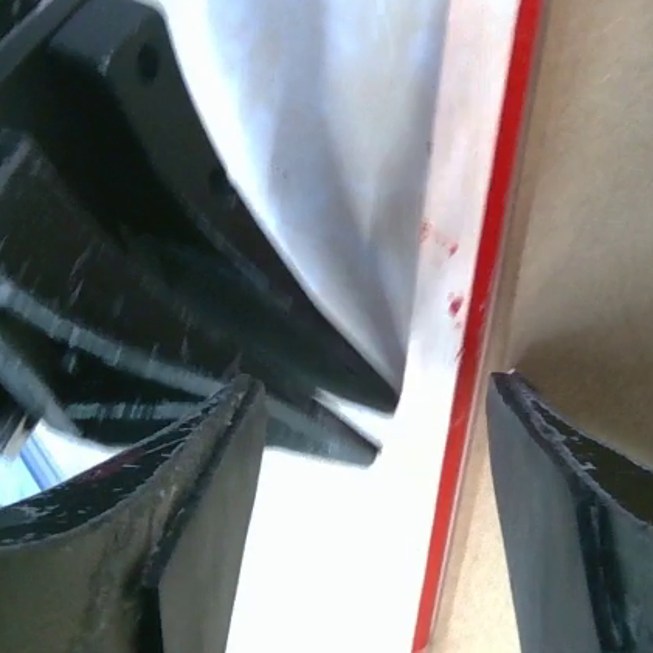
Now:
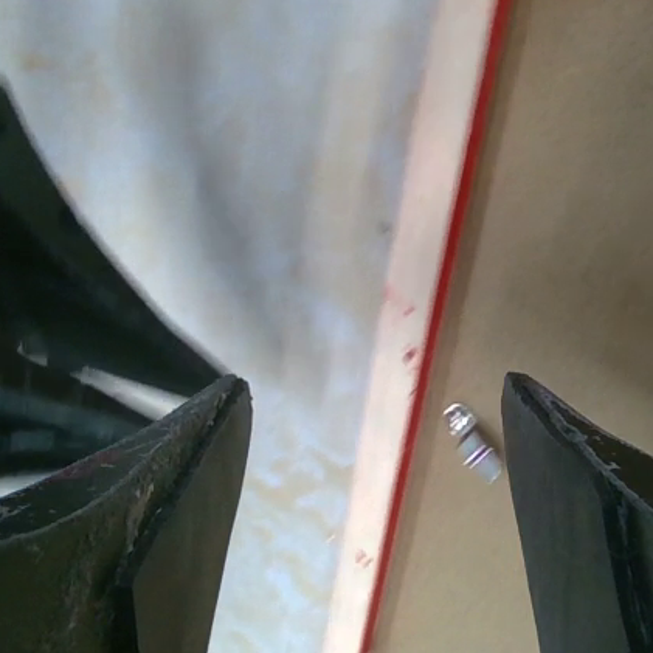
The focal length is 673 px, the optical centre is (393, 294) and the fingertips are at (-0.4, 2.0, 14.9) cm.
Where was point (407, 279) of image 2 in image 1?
[450, 206]
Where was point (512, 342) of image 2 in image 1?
[579, 290]
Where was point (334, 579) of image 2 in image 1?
[392, 563]
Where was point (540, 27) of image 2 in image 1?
out of view
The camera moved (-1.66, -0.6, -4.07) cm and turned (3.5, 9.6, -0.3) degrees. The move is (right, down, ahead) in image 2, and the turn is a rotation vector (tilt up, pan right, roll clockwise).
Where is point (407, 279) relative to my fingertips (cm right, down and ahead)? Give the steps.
Same point in image 1: (450, 206)
Lens distortion: small
Without the rotation = (450, 206) rotated by (-3.5, -9.6, 0.3) degrees = (337, 248)
Shift in x = 337 − 407 = -70 px
Pixels from centre = 337 − 393 = -56 px
Depth = (focal length × move right − pixels from centre × move ahead) / shift = (673 × (-1.66) − (-56) × (-4.07)) / (-70) = (-1117.18 − 227.92) / (-70) = -1345.1 / (-70) = 19.2 cm
Right of the camera = (x − centre x) × depth / focal length = (407 − 393) × 19.2 / 673 = 0.4 cm
Down from the camera = (y − centre y) × depth / focal length = (279 − 294) × 19.2 / 673 = -0.4 cm
From the fingertips = (right, down, depth) − fingertips = (0.4, -0.4, 19.2) − (-0.4, 2.0, 14.9) = (0.8, -2.4, 4.3) cm
Between the fingers? no
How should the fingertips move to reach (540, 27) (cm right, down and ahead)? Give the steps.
Same point in image 1: out of view, so can't triangulate
Depth ≈ 15.3 cm
Right of the camera = (x − centre x) × depth / focal length = (540 − 393) × 15.3 / 673 = 3.3 cm
Down from the camera = (y − centre y) × depth / focal length = (27 − 294) × 15.3 / 673 = -6.1 cm
From the fingertips = (right, down, depth) − fingertips = (3.3, -6.1, 15.3) − (-0.4, 2.0, 14.9) = (3.7, -8.1, 0.4) cm
Between the fingers? no
